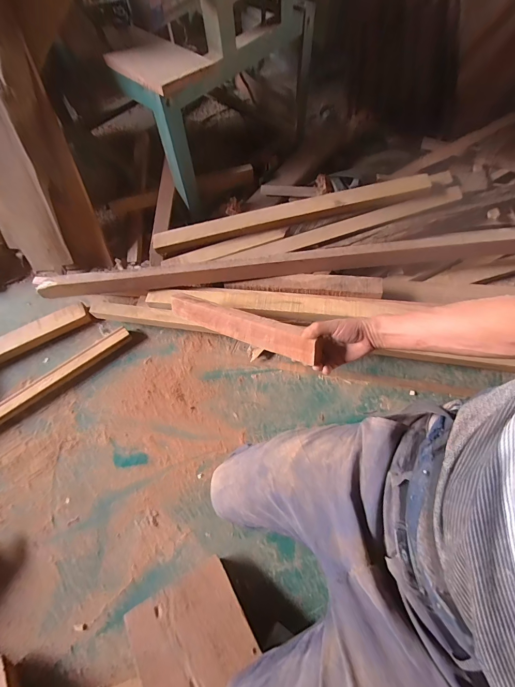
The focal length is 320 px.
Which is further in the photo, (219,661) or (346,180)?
(346,180)

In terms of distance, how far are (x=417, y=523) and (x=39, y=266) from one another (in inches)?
46.08

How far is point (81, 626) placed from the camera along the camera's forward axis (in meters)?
0.616

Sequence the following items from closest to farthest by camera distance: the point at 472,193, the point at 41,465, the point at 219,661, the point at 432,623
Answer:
the point at 432,623
the point at 219,661
the point at 41,465
the point at 472,193

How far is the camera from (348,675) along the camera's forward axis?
0.371 meters

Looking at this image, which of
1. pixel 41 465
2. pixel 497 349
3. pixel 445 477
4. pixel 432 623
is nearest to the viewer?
pixel 445 477

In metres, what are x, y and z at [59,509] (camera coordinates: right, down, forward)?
(-0.445, 0.373, 0.712)

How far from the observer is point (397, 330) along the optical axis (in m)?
0.517

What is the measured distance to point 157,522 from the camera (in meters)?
0.691

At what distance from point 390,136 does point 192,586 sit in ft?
4.928

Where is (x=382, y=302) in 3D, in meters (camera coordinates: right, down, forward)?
(0.318, -0.103, 0.807)

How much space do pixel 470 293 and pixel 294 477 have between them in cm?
74.1

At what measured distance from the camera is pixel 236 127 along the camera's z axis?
1174 mm

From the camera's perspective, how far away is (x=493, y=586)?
25.7 cm

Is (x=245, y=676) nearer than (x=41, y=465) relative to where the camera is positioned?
Yes

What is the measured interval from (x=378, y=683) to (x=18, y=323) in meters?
1.134

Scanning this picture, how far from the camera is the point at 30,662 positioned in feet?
1.930

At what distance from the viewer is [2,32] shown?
66.2 centimetres

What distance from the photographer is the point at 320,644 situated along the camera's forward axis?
0.406m

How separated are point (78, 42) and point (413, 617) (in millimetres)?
1231

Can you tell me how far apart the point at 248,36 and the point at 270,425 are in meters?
0.954

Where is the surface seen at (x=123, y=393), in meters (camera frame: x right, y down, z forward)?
(-0.350, 0.131, 0.829)

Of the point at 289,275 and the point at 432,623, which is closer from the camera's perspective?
the point at 432,623
